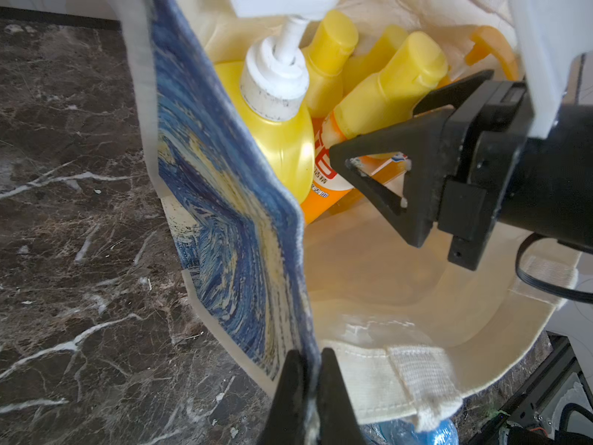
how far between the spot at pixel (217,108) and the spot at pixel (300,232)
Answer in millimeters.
42

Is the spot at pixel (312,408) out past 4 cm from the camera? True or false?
True

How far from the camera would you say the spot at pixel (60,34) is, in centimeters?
33.4

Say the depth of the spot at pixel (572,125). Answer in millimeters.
95

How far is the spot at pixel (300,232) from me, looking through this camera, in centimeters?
7.8

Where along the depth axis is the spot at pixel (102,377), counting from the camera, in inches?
10.3

